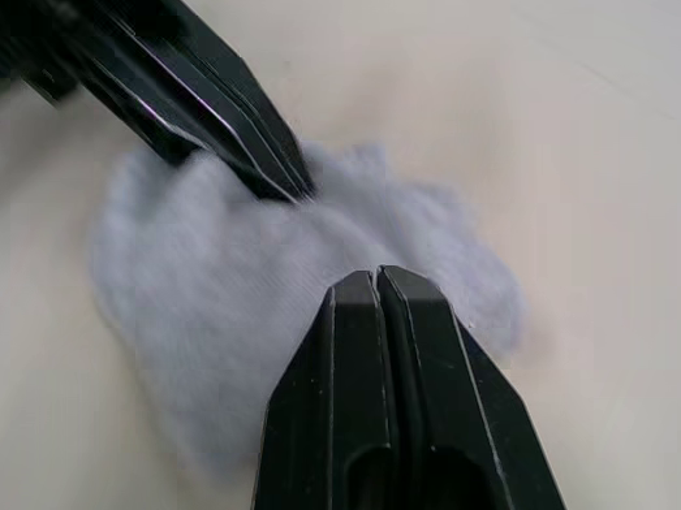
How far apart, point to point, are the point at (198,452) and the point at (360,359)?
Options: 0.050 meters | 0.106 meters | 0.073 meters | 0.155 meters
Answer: 0.050 meters
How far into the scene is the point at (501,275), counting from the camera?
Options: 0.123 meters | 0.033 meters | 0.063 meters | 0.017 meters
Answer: 0.123 meters
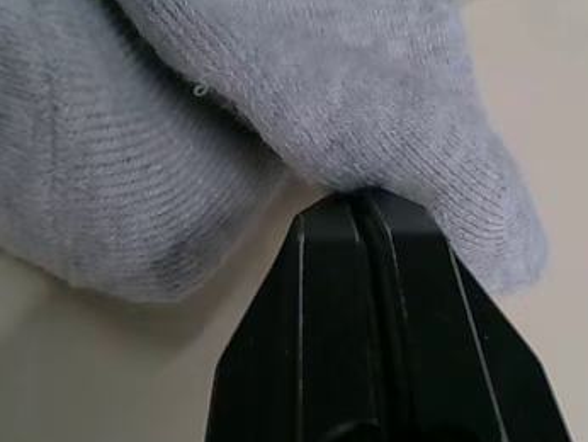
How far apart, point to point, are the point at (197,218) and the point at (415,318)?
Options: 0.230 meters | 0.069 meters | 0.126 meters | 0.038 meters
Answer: 0.038 meters
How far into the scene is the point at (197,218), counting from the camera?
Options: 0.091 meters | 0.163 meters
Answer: 0.091 meters
